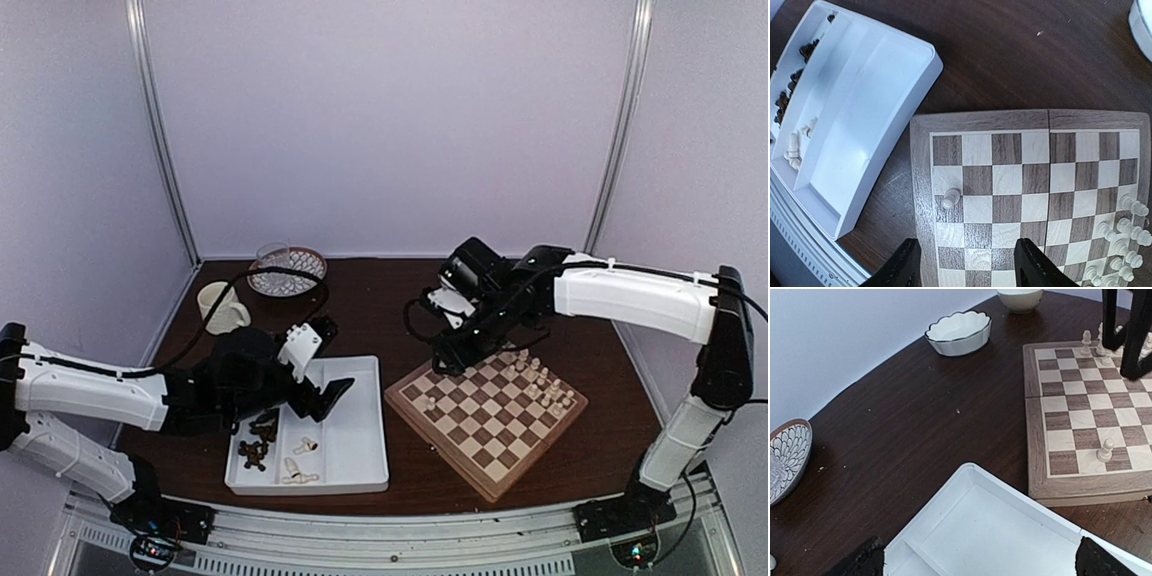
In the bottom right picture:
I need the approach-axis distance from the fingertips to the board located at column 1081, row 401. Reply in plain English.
Looks like 22.5 cm.
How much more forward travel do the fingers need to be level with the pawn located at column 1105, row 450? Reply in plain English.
Approximately 14.9 cm.
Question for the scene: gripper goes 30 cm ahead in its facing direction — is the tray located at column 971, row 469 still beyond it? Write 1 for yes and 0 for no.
0
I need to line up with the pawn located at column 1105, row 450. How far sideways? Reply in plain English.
My estimate is 13.6 cm right.
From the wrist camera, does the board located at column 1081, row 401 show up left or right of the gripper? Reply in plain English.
It's right for the board located at column 1081, row 401.
